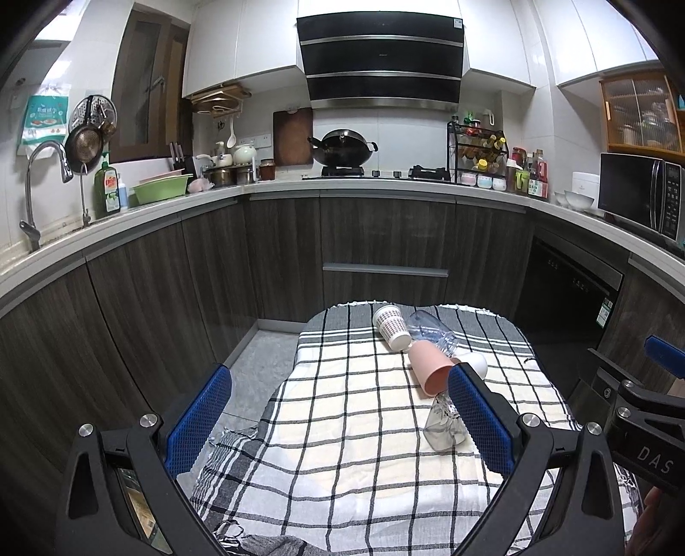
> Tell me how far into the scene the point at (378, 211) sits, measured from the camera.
Roughly 1104 millimeters
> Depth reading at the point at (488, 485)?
Roughly 259 millimeters
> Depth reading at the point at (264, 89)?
Roughly 1318 millimeters
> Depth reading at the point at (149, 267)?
Roughly 646 millimeters
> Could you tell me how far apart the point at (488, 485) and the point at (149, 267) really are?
Roughly 953 millimeters
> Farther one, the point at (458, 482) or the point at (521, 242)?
The point at (521, 242)
